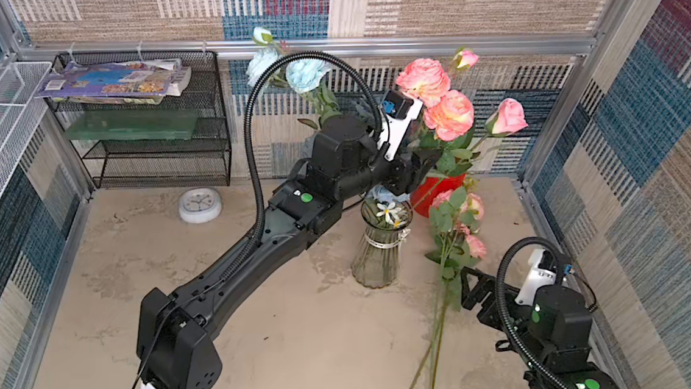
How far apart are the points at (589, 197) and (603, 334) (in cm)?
29.9
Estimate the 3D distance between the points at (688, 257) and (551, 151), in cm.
46.3
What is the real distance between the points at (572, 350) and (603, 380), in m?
0.044
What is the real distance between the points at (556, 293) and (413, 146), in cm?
29.8
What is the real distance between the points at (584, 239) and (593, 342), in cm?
23.0
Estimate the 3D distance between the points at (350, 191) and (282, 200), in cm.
10.4
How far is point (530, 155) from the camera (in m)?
1.208
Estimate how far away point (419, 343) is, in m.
0.941
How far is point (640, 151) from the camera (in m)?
0.871
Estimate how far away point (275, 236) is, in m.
0.576
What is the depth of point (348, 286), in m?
1.028
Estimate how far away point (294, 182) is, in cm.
64.4
